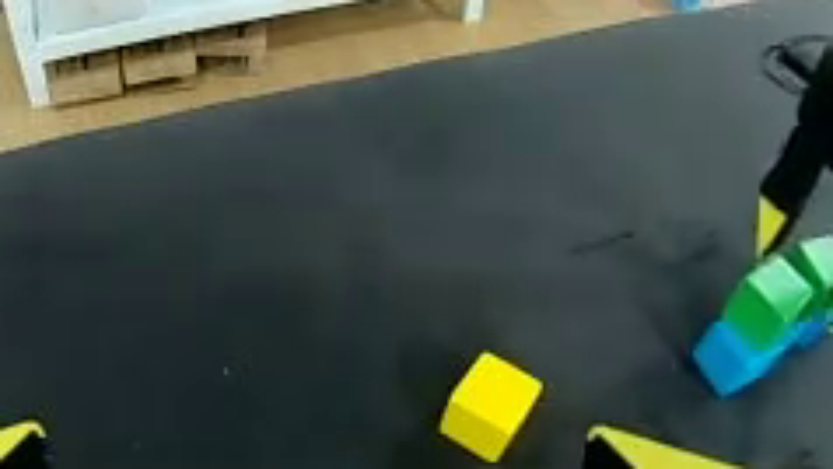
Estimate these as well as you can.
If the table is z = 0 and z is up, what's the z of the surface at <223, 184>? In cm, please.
~0.0 centimeters
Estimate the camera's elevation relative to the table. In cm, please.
~29.6 centimeters
